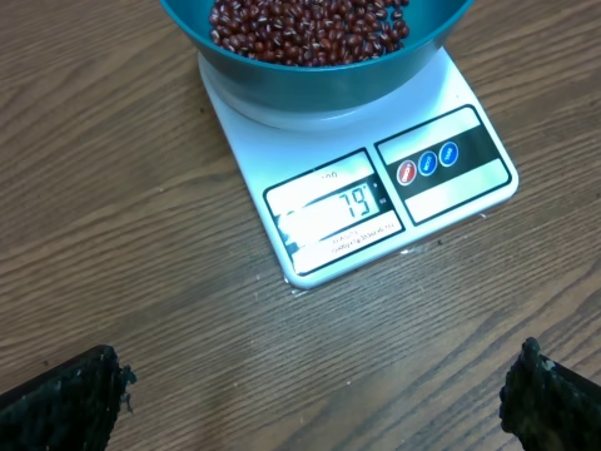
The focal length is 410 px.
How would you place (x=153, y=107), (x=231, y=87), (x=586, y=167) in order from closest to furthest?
(x=231, y=87)
(x=586, y=167)
(x=153, y=107)

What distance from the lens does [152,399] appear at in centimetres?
23.1

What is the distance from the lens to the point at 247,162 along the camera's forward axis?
24.6 cm

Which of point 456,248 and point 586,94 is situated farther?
point 586,94

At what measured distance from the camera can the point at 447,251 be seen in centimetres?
24.3

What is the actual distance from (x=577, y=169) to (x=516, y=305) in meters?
0.100

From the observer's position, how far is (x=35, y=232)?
0.266 metres

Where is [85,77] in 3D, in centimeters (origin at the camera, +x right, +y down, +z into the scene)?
(-15.4, -10.7, 29.9)

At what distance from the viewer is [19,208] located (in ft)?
0.891

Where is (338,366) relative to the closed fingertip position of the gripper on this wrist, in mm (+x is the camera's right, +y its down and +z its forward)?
(18, 46, 133)

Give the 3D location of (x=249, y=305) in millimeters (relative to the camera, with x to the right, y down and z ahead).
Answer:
(-30, 47, 242)

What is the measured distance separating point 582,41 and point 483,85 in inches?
3.29

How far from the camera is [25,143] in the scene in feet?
0.938

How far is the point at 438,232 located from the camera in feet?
0.807

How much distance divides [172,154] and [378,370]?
0.618 ft

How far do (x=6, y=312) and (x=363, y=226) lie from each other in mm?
220

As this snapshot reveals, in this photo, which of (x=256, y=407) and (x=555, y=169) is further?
(x=555, y=169)

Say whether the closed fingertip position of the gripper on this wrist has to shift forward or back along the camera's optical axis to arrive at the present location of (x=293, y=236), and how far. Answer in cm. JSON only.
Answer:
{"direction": "forward", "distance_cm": 13.9}

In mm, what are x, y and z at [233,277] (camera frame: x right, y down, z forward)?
(-40, 31, 248)

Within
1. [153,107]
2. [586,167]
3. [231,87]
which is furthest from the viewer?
[153,107]

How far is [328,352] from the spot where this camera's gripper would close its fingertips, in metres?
0.142

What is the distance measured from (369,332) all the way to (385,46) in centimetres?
16.8

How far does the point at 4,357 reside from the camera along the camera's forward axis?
0.800 feet

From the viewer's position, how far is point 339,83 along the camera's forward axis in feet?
0.593

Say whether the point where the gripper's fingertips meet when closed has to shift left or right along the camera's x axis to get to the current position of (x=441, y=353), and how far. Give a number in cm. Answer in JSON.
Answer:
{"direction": "right", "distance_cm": 7.6}

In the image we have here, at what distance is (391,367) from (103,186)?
0.214 metres

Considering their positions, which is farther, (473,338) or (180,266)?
(180,266)
